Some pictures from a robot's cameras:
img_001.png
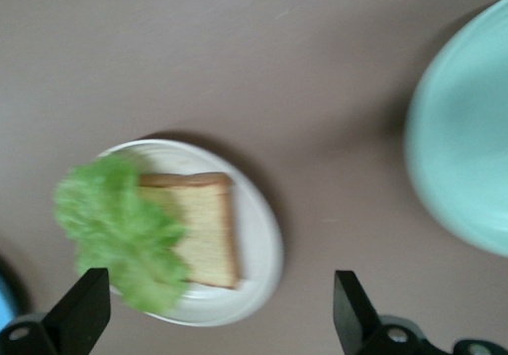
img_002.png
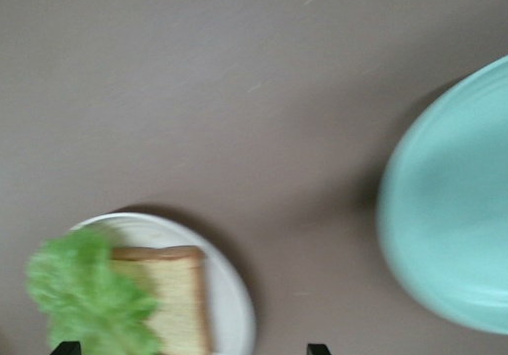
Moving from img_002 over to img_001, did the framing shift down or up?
down

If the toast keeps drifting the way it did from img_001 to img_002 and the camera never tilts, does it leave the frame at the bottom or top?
bottom

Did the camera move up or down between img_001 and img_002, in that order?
up

